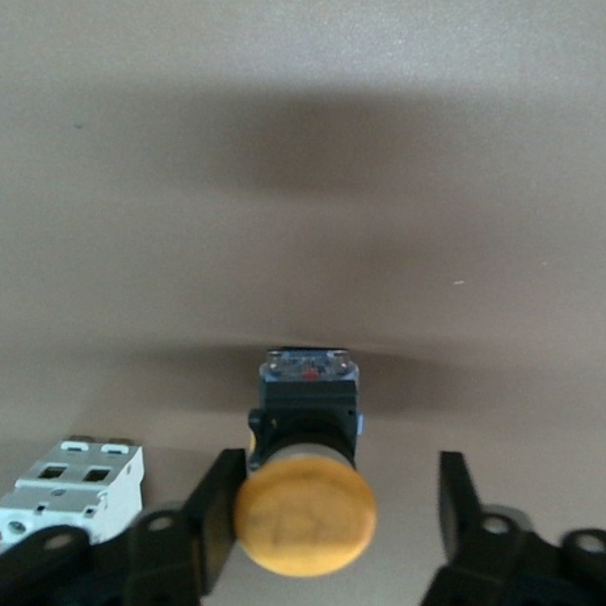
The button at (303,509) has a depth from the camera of 12.6 cm.
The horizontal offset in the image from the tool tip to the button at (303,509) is 0.9 cm left.
